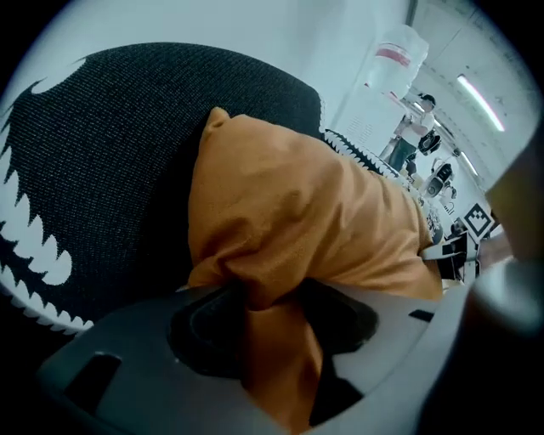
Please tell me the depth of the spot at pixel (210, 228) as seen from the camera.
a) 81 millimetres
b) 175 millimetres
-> a
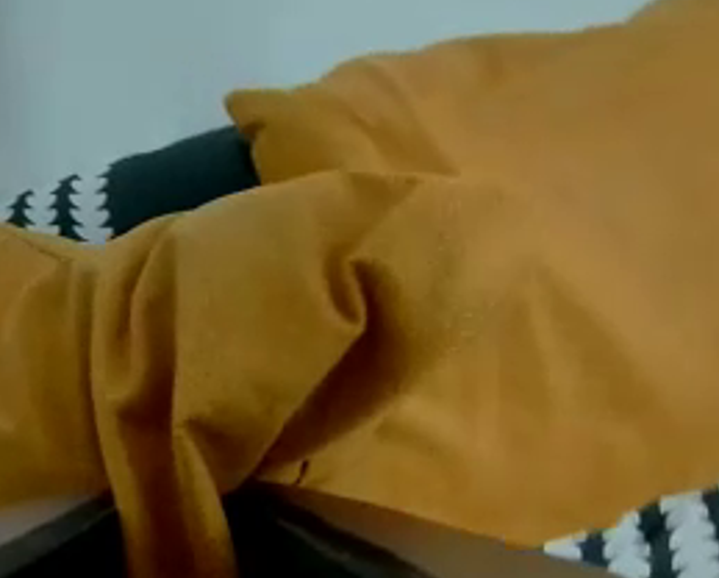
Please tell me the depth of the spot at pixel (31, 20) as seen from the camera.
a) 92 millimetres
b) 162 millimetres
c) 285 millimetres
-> c
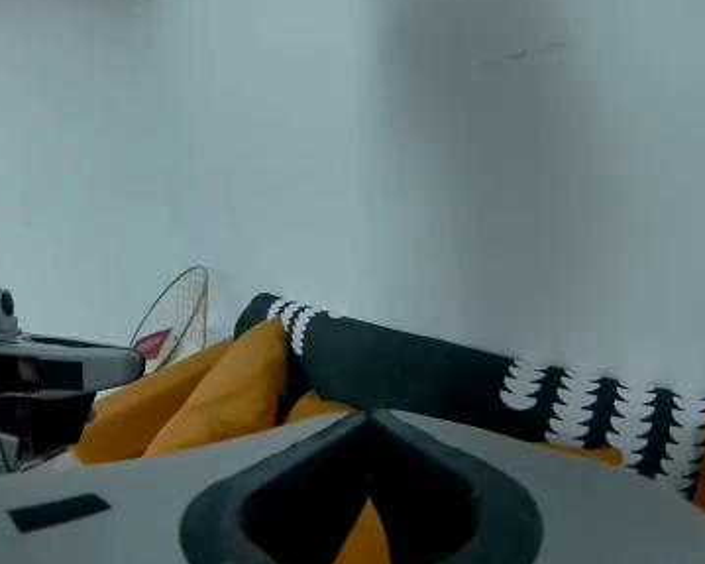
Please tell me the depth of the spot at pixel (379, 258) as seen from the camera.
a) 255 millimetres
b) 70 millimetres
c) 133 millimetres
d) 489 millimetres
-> d
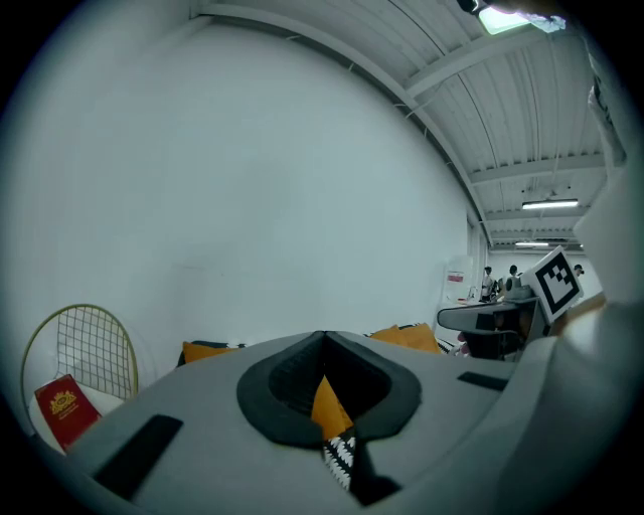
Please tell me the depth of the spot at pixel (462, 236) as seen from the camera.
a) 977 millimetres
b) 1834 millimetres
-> b
